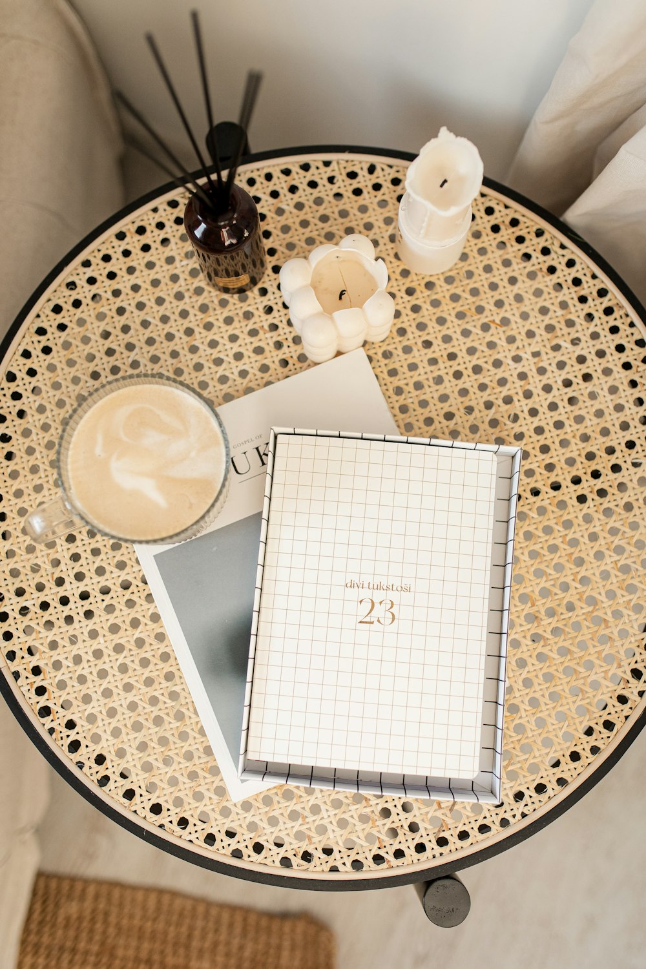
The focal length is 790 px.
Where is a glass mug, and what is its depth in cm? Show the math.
Pixel: (137, 465)
Opposite edges: (25, 525), (221, 420)
Apparent size = √((221 - 25)² + (525 - 420)²) = 222 px
Physical size ≈ 14.2 cm
Distance from the camera = focal length · physical size / apparent size = 790 · 14.2 / 222 = 50.5 cm
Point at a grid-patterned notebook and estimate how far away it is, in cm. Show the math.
Pixel: (374, 606)
Opposite edges: (362, 769), (385, 441)
Apparent size = √((385 - 362)² + (769 - 441)²) = 329 px
Physical size ≈ 21.4 cm
Distance from the camera = focal length · physical size / apparent size = 790 · 21.4 / 329 = 51.4 cm
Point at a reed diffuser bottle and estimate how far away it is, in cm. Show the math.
Pixel: (219, 191)
Opposite edges: (192, 13), (240, 292)
Apparent size = √((240 - 192)² + (292 - 13)²) = 283 px
Physical size ≈ 18.1 cm
Distance from the camera = focal length · physical size / apparent size = 790 · 18.1 / 283 = 50.5 cm
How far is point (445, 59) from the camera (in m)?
0.642
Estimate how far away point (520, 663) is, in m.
0.553
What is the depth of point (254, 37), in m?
0.700
